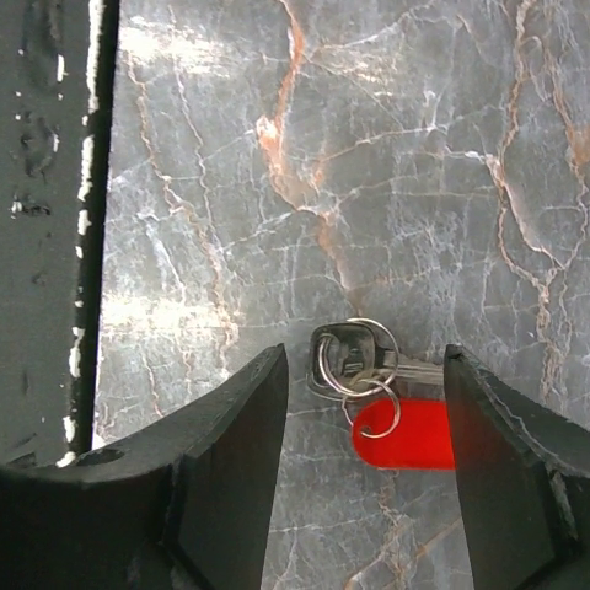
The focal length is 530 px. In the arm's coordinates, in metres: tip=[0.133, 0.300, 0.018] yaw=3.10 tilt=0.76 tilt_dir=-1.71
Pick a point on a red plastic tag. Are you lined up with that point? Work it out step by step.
Red plastic tag: pixel (414, 448)
Where the gripper would land if lowered vertically: (362, 348)
Offset right in the image ≈ 0.015 m
Offset up in the image ≈ -0.030 m
Image right, in the arm's axes = (cos(yaw), sin(yaw)) = (cos(3.10), sin(3.10)) = (-0.999, 0.042)
Image up, in the arm's axes = (-sin(yaw), cos(yaw)) = (-0.042, -0.999)
Move = offset right * image right + offset up * image up = 0.015 * (-0.999, 0.042) + (-0.030) * (-0.042, -0.999) = (-0.014, 0.031) m
Goal = tip + move = (0.133, 0.300) + (-0.014, 0.031) = (0.119, 0.331) m
Length of the move = sqrt((-0.014)^2 + 0.031^2) = 0.034 m
Lined up (within 0.02 m)? 0.034 >= 0.02, so no
